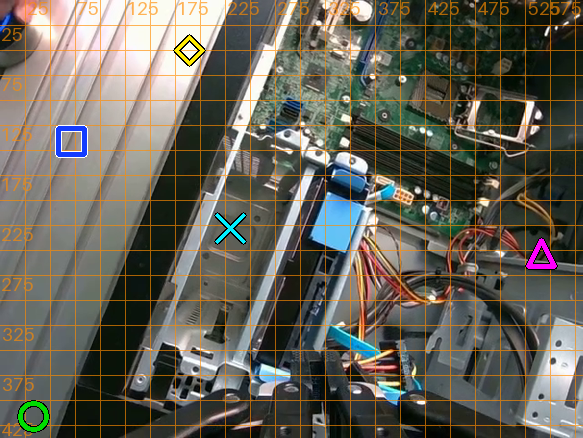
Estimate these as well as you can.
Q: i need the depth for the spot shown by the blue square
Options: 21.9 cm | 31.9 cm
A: 31.9 cm
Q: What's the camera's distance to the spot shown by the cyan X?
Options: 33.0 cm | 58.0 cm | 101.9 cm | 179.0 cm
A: 33.0 cm
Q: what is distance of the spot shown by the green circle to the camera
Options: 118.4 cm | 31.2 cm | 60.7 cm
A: 31.2 cm
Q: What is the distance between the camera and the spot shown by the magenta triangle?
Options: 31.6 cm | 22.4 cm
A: 31.6 cm
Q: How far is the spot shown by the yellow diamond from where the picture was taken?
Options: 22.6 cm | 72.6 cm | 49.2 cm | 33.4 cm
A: 33.4 cm
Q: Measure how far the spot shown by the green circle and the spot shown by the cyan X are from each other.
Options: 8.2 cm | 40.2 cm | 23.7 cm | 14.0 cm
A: 23.7 cm
